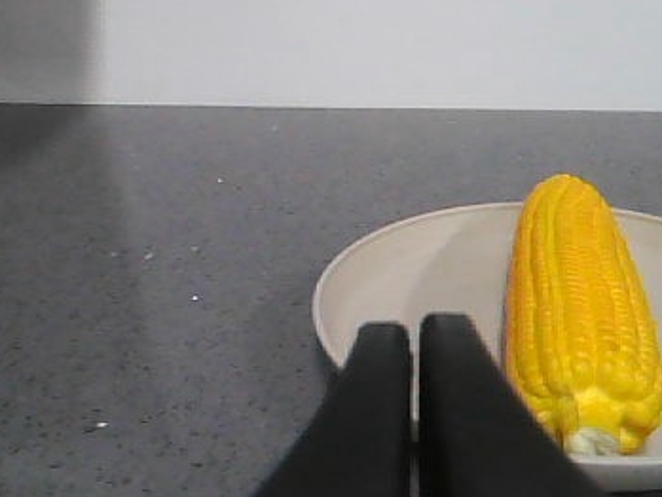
Compared to the spot at pixel 509,181, how much farther from the lens is the spot at pixel 289,55?
A) 138 mm B) 46 mm C) 80 mm
Answer:
A
Compared to the spot at pixel 547,287, how much farther from the lens is the spot at pixel 14,137?
A) 566 mm B) 297 mm
Answer:
B
Compared to the spot at pixel 562,331, how much farther from the lens is the spot at pixel 518,86?
A) 708 mm B) 352 mm
Answer:
B
distance from camera to the spot at pixel 162,469?
A) 179 mm B) 332 mm
Answer:
B
